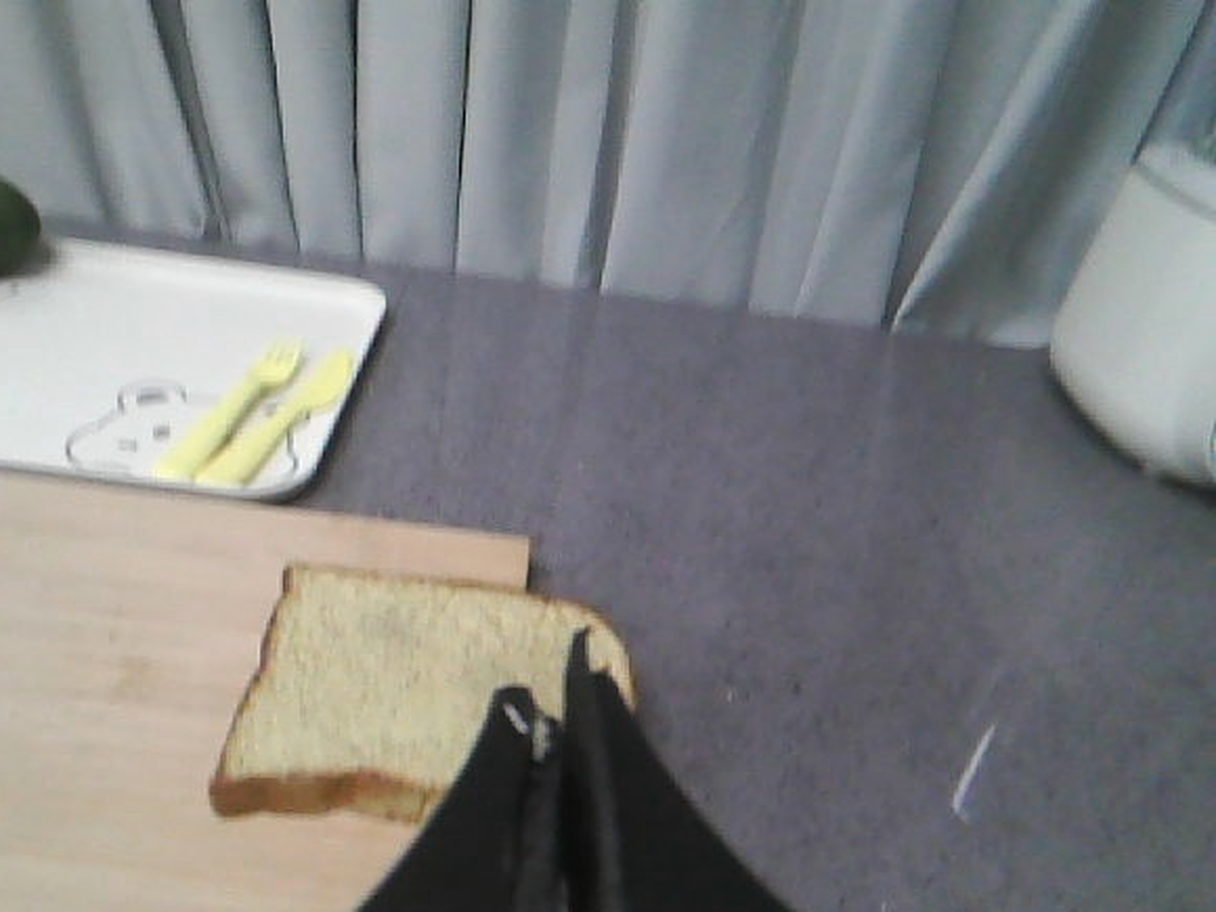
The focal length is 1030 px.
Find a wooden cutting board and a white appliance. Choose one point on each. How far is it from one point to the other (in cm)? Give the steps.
Wooden cutting board: pixel (68, 630), depth: about 40.7 cm
White appliance: pixel (1135, 330), depth: about 59.5 cm
Difference across the image: about 54.4 cm
Depth difference = 59.5 - 40.7 = 18.8 cm
Distance = sqrt(difference across the image^2 + depth difference^2) = sqrt(54.4^2 + 18.8^2) = 57.6 cm
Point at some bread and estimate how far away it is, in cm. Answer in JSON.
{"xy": [361, 713], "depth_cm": 36.7}
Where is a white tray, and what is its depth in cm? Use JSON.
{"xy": [72, 367], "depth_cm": 58.5}
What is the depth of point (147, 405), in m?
0.564
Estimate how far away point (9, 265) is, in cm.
66.9
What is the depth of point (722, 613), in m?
0.481
